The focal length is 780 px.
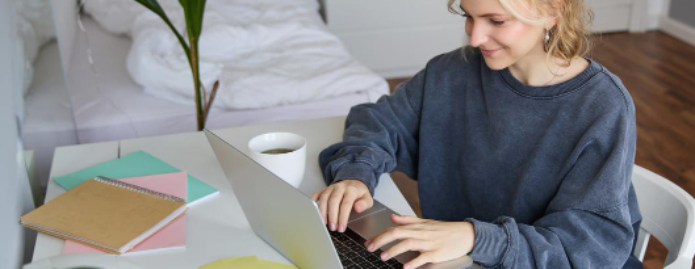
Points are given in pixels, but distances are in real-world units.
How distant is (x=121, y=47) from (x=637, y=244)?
2.00 metres

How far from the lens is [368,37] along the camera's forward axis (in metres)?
3.88

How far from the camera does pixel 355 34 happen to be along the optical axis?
386 centimetres

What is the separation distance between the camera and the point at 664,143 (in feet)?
10.4

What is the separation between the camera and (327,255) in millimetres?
981

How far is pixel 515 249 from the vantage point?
3.56ft

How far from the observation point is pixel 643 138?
10.6 ft

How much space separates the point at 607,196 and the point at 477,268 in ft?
1.00

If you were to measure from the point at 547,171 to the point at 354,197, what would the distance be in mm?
329

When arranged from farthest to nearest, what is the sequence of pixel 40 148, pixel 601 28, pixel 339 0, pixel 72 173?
pixel 601 28
pixel 339 0
pixel 40 148
pixel 72 173

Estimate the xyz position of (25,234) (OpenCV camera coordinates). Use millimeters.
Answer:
(-512, 161, 1340)

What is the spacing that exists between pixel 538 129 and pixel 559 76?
0.32 ft

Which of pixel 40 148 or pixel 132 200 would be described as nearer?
pixel 132 200

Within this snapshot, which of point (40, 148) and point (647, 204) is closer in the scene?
point (647, 204)

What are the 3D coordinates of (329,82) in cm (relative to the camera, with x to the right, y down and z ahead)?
(-5, -16, 241)

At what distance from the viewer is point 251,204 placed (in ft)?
3.75

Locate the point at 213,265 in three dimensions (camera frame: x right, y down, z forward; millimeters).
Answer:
(-185, 185, 1137)

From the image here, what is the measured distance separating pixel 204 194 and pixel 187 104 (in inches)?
42.0

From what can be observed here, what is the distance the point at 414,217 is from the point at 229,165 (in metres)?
0.28

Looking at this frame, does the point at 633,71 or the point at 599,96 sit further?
the point at 633,71

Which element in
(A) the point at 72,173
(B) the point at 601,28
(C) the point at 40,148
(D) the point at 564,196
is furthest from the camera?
(B) the point at 601,28

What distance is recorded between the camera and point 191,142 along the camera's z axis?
62.5 inches

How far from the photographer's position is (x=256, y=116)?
2355mm
